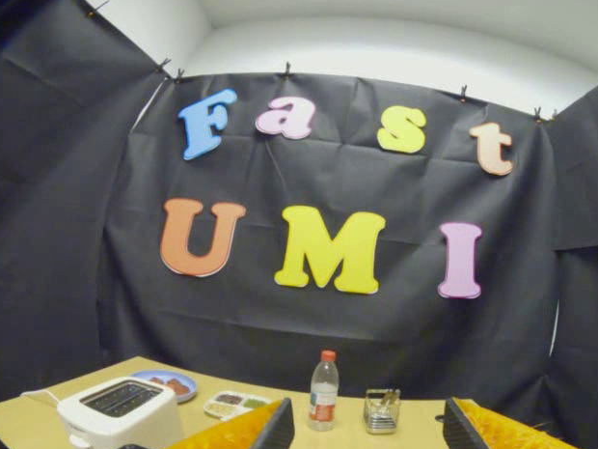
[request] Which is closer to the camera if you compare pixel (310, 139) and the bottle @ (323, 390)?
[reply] bottle @ (323, 390)
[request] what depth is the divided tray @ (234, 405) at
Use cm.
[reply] 64.9
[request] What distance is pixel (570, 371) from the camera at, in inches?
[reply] 24.1
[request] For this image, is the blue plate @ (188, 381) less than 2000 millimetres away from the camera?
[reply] Yes
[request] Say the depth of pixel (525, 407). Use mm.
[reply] 713
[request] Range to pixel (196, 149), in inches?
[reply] 47.4
